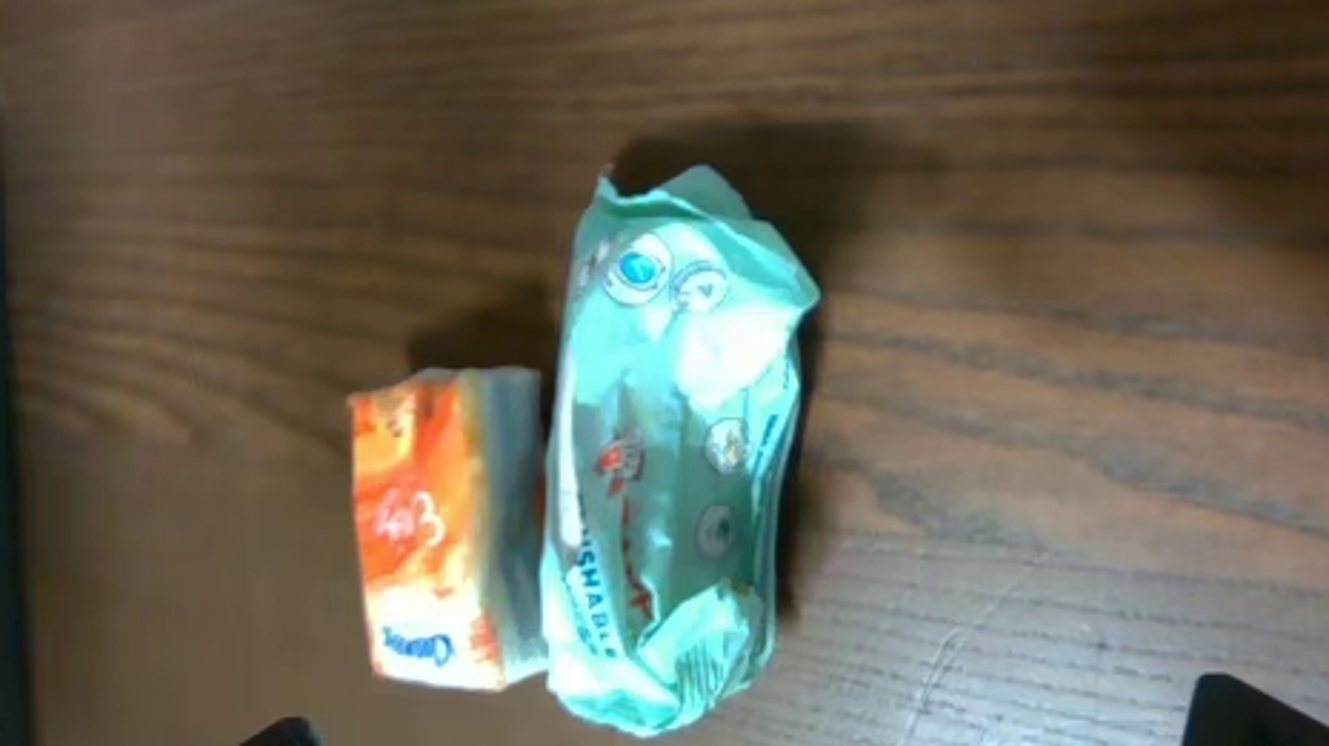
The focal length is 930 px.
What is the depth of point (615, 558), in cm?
17.9
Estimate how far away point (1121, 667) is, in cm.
17.7
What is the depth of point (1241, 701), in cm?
8.6
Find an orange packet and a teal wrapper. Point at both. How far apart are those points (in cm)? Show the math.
Orange packet: pixel (441, 430), depth ≈ 21.1 cm
Teal wrapper: pixel (675, 404), depth ≈ 18.2 cm
Offset across the image ≈ 5.5 cm
Depth offset = 21.1 - 18.2 = 2.9 cm
Straight-line distance = sqrt(offset across the image^2 + depth offset^2) = sqrt(5.5^2 + 2.9^2) = 6.2 cm
